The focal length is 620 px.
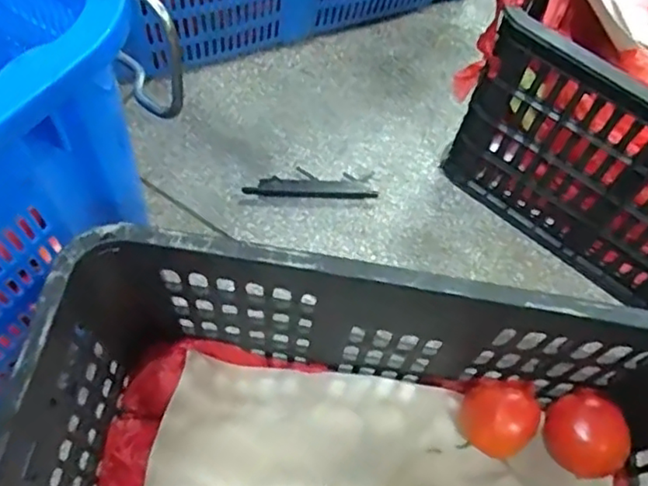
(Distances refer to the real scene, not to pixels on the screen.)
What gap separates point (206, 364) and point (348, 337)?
0.495 ft

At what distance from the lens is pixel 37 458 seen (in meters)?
0.415

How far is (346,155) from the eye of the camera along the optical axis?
80.2cm

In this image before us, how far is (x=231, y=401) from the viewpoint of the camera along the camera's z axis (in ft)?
1.901

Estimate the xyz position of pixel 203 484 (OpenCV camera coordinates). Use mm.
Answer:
(-104, 209, 539)

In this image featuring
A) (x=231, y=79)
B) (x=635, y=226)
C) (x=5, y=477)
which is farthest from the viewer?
(x=231, y=79)

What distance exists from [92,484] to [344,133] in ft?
1.650

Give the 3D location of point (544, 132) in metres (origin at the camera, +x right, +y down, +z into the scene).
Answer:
(0.231, -0.116, 0.653)

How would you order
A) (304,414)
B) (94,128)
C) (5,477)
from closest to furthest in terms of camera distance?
(5,477) → (94,128) → (304,414)

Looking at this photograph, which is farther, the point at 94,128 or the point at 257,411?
the point at 257,411

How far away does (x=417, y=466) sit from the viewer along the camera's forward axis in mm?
555

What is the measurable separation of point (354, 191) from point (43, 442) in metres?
0.465

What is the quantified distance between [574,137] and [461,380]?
271 mm

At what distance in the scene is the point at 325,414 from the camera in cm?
57.6

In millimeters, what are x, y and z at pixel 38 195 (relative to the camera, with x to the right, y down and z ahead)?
(-200, -33, 436)

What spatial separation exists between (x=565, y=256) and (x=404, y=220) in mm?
197

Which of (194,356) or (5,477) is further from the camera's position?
(194,356)

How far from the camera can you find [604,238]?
2.276ft

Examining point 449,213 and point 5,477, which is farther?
point 449,213

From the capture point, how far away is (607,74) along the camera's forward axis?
542 millimetres

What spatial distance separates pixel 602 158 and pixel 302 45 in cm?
46.3

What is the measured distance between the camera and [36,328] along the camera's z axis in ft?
1.291

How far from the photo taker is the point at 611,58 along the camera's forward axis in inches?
25.57
